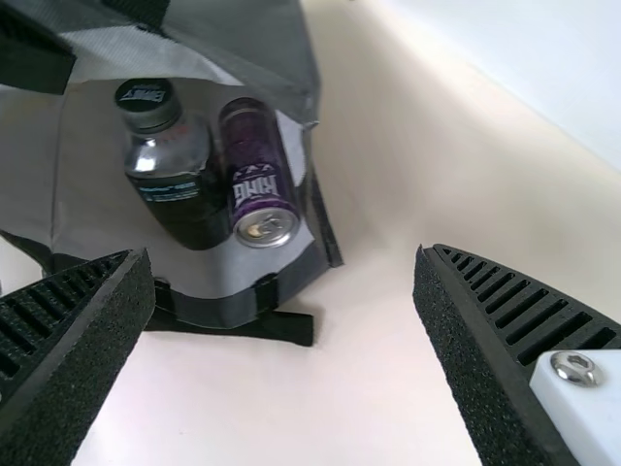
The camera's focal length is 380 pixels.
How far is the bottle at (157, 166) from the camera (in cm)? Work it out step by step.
True size ≈ 6.5 cm
Endpoints: (126, 174), (212, 153)
Size in the image = √((212 - 126)² + (174 - 153)²) = 89 px
Depth = focal length × true size / size in the image = 380 × 6.5 / 89 = 27.8 cm
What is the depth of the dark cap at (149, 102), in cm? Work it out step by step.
True size ≈ 3.8 cm
Endpoints: (123, 116), (173, 91)
Size in the image = √((173 - 123)² + (116 - 91)²) = 56 px
Depth = focal length × true size / size in the image = 380 × 3.8 / 56 = 25.8 cm
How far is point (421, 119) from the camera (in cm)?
39.7
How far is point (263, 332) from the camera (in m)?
0.333
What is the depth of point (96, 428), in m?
0.328
